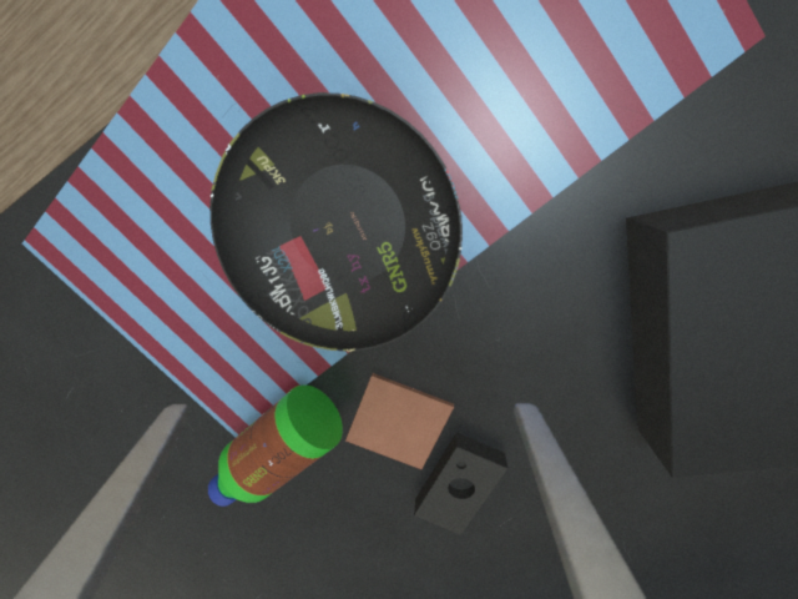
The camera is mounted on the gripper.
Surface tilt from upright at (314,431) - 0°
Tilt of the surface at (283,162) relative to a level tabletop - 34°
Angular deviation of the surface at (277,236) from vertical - 60°
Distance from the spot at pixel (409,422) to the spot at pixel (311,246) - 179 millimeters
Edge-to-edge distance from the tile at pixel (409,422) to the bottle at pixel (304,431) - 14 millimeters
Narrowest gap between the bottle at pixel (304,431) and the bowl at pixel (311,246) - 57 millimeters
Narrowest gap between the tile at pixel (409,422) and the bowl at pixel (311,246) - 56 millimeters
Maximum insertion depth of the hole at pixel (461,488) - 11 millimeters
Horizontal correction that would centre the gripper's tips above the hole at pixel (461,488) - 226 millimeters
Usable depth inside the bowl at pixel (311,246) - 40 millimeters
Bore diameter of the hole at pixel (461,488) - 25 millimeters
